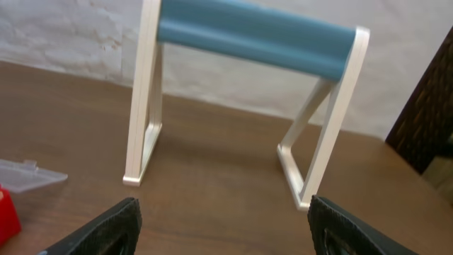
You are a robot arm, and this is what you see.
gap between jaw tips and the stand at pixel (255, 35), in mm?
261
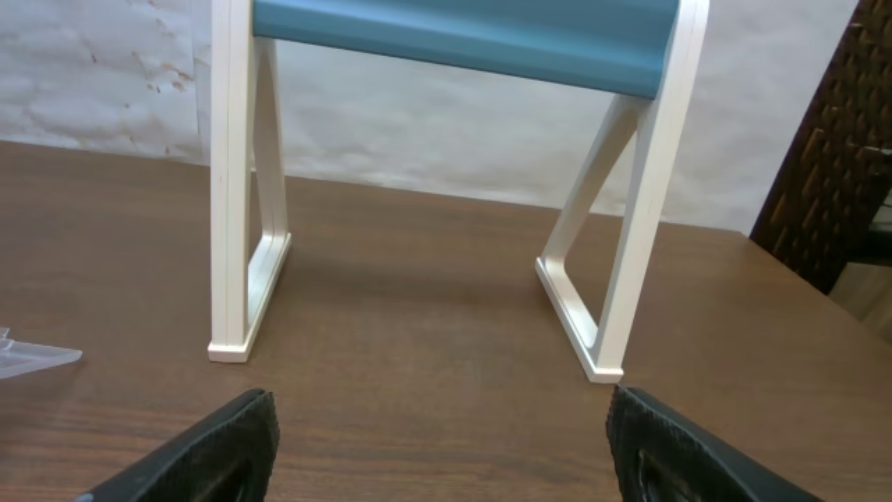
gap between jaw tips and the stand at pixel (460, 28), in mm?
247
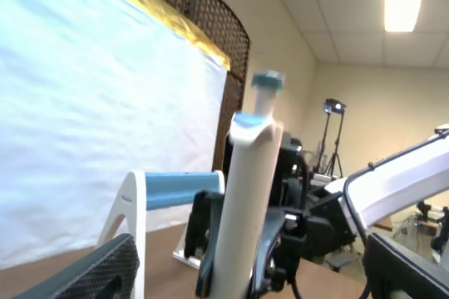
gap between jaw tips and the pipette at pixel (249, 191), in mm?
46
